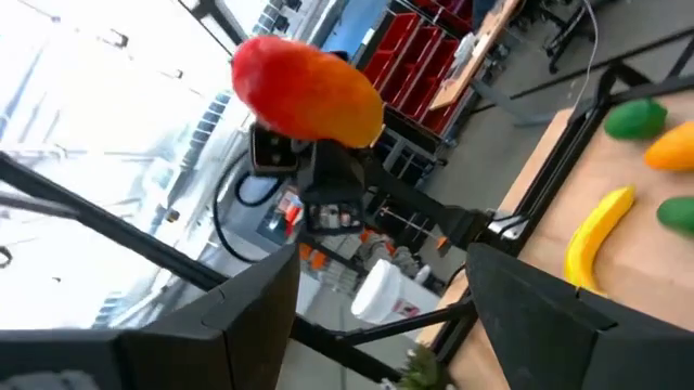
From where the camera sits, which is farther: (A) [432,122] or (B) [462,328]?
(A) [432,122]

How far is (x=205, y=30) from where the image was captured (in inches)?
84.36

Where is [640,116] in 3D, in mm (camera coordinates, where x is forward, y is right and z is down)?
(548, 462, -128)

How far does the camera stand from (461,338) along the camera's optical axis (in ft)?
2.426

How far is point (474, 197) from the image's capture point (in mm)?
3153

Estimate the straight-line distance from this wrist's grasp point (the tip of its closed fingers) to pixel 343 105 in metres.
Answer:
0.142

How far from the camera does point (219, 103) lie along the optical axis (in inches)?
162.03

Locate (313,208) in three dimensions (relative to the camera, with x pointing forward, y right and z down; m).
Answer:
(0.316, -0.031, 0.010)

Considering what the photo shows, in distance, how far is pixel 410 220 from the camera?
389.1 centimetres

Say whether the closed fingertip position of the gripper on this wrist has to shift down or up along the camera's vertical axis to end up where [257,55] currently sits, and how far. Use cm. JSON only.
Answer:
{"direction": "up", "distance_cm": 10.3}

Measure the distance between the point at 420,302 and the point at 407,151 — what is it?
2.426 metres

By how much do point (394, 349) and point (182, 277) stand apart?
100.32 inches

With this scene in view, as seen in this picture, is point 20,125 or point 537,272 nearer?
point 537,272

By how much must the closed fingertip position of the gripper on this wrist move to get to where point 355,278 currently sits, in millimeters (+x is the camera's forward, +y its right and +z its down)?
(2694, 43, 634)

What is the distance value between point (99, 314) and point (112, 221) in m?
3.678

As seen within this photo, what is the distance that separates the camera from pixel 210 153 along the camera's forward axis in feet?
14.330

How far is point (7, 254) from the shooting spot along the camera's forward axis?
216.8cm

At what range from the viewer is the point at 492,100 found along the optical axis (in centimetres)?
291.7

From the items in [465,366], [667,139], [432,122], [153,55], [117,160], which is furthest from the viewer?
[432,122]

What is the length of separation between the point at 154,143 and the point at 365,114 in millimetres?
4018

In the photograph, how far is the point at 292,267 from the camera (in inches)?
3.63

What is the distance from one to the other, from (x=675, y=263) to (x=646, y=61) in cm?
222.8

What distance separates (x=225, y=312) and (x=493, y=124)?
13.164ft

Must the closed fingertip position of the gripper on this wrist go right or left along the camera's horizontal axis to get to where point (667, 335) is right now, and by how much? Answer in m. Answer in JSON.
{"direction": "right", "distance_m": 0.039}

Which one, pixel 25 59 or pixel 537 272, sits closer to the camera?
pixel 537 272

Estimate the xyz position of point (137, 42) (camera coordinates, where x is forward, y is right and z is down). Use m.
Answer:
(2.745, -1.673, -1.225)

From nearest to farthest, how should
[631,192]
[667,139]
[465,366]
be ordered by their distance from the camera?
1. [667,139]
2. [631,192]
3. [465,366]
